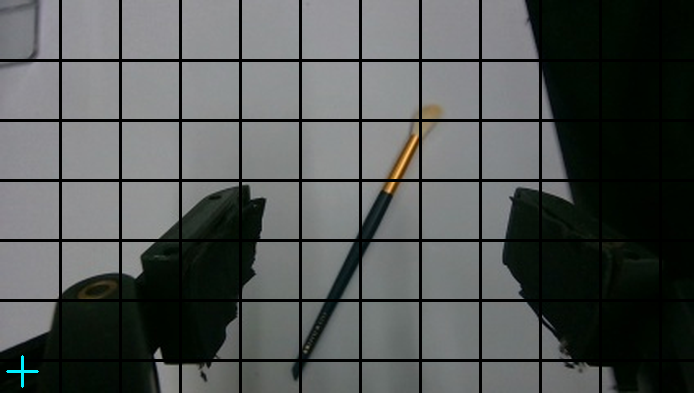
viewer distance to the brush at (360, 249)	19.2 centimetres
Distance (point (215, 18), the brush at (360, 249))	17.6 centimetres
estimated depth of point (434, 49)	21.0 centimetres
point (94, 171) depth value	22.2 centimetres
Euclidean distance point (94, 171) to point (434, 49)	22.3 centimetres
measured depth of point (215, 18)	23.0 centimetres
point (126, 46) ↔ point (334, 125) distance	15.3 centimetres
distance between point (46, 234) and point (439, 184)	24.0 centimetres
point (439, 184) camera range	19.6 centimetres
